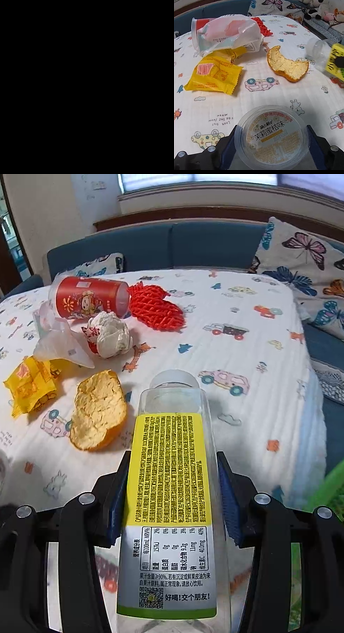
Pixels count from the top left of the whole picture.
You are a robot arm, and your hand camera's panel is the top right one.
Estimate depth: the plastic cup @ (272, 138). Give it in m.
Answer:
The camera is 0.095 m from the plastic cup @ (272, 138).
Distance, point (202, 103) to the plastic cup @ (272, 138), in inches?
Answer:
It comes to 4.7 in.
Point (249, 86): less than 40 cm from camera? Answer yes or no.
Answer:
yes
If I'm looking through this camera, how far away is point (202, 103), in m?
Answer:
0.157 m or so.
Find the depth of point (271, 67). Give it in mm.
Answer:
The depth is 185 mm.
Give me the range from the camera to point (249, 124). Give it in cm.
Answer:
The depth is 10.4 cm.
